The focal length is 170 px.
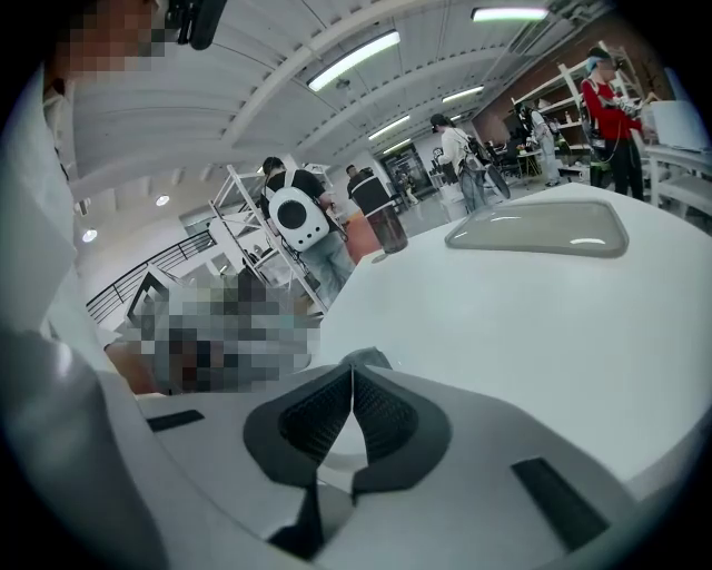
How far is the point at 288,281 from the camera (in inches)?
74.79

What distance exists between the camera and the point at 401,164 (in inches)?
189.64

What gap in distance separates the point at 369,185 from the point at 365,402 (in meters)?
0.47

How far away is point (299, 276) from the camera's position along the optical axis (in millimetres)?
1667

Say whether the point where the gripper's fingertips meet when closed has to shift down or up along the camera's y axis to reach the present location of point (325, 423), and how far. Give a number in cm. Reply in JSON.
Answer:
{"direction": "down", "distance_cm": 2.8}

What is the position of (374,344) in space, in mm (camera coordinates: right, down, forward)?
(29, 92, 236)

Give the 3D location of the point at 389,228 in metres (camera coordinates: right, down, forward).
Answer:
(0.103, -0.155, 0.471)

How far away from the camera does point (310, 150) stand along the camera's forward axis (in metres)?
3.44

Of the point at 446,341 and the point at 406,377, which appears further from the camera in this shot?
the point at 446,341

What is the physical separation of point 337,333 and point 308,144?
4260 millimetres

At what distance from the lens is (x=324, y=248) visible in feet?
4.26

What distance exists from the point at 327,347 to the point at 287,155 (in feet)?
12.87

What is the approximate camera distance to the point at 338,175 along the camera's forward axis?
4924mm

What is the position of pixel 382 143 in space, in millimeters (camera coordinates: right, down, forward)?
(911, -4612, 4591)

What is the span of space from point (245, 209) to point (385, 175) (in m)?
6.38

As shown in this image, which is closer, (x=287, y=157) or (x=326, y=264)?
(x=326, y=264)

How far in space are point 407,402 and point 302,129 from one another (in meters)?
4.09

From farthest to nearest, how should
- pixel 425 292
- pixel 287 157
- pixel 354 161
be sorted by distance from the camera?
pixel 354 161, pixel 287 157, pixel 425 292

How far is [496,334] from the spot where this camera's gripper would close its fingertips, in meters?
0.17

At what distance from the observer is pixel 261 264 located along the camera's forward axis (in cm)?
184.7

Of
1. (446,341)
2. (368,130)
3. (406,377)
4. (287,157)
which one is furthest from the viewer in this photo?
(368,130)

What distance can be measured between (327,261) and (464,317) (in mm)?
1253

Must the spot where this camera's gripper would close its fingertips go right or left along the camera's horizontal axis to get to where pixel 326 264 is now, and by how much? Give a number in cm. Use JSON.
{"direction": "left", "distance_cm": 22.7}

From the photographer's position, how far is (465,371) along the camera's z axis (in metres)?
0.14

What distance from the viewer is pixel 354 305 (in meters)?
0.36

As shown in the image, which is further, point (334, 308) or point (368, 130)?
point (368, 130)

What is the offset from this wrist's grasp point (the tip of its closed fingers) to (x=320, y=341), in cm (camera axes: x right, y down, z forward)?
(-5.9, 6.2, 20.5)
